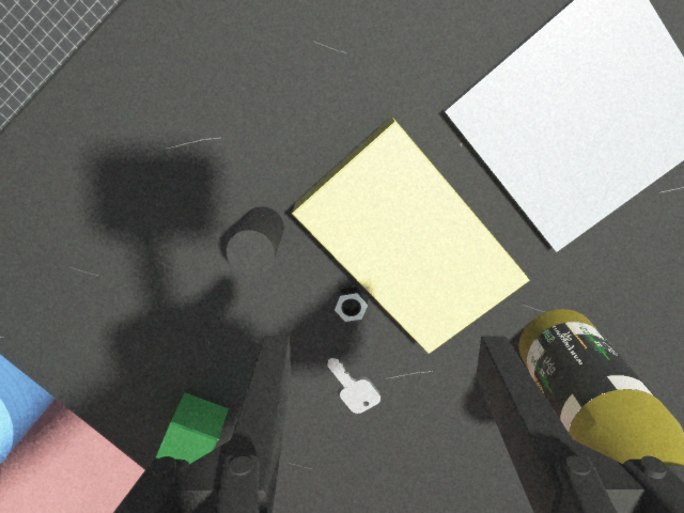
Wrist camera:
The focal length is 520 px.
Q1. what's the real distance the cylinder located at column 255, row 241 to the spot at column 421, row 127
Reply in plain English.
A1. 98 mm

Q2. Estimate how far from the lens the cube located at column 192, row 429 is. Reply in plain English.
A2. 294 mm or so.

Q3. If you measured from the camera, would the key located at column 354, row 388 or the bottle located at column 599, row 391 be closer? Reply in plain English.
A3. It's the bottle.

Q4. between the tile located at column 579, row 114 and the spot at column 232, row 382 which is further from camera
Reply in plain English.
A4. Looks like the spot at column 232, row 382.

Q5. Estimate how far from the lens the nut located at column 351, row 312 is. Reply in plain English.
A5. That's 292 mm.

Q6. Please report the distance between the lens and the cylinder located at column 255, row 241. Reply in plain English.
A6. That's 240 mm.

